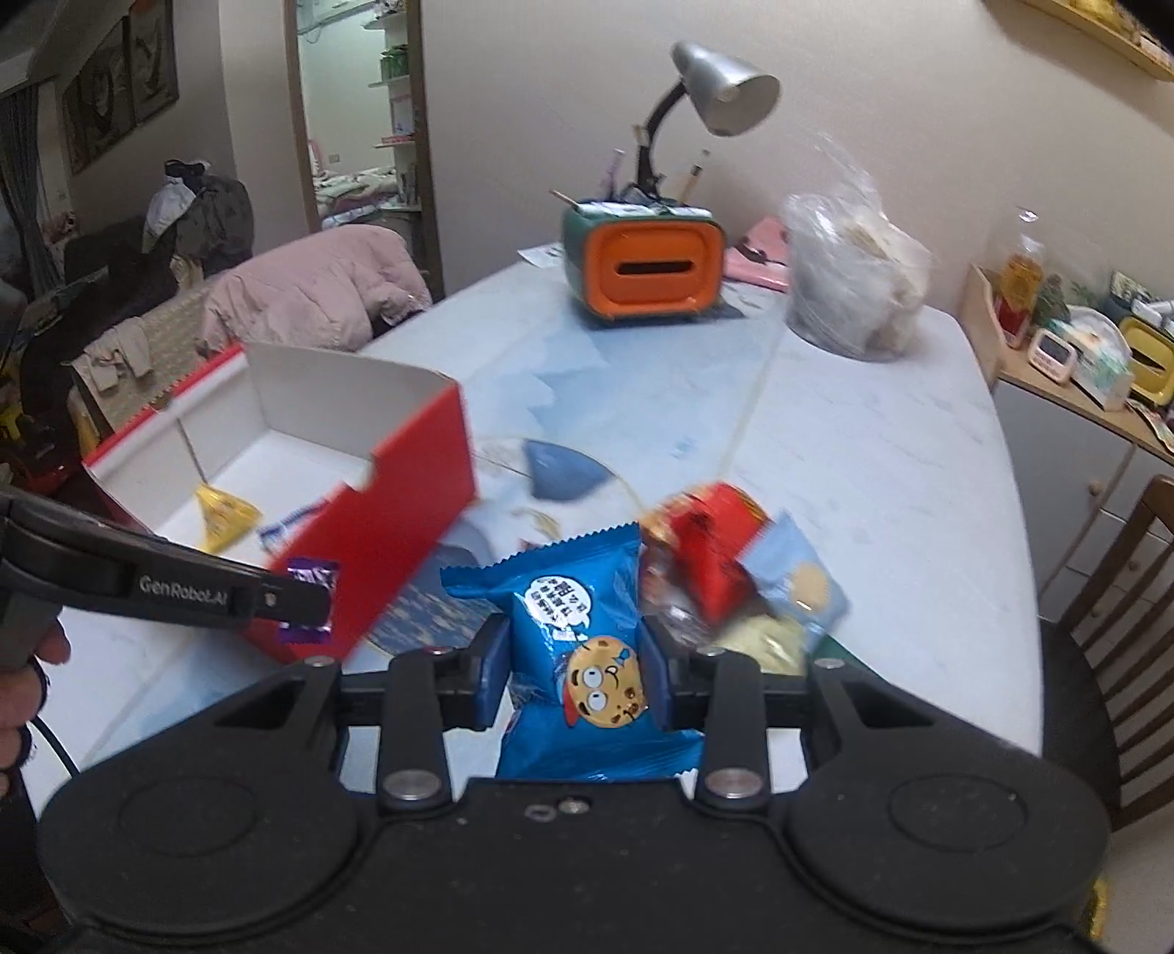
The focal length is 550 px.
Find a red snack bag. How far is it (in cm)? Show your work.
Pixel: (715, 521)
Opposite edges: (698, 488), (747, 596)
Span in the image = √((747 - 698)² + (596 - 488)²) = 119 px
True span ≈ 7.7 cm
Distance = focal length × true span / span in the image = 550 × 7.7 / 119 = 35.6 cm
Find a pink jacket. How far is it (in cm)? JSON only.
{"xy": [312, 293], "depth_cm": 98.6}
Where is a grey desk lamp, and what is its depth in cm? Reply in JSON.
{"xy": [731, 94], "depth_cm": 58.6}
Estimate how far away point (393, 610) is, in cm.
35.9
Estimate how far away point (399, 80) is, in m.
2.25
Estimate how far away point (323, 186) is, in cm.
322.3
